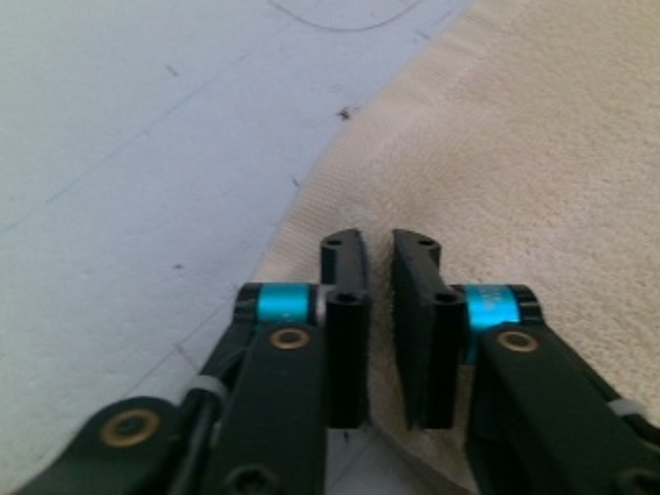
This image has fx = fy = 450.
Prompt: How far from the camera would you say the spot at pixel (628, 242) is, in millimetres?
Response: 99 mm or so.

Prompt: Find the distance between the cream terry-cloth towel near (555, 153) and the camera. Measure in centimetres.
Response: 11.5 cm from the camera.

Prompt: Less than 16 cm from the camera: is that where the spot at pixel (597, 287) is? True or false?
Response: True

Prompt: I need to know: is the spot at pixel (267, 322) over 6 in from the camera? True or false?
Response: False

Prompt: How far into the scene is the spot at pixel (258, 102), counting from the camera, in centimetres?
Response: The spot at pixel (258, 102) sits about 13.7 cm away.

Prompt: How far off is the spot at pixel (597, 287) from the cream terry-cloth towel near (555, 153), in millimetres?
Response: It comes to 38 mm.

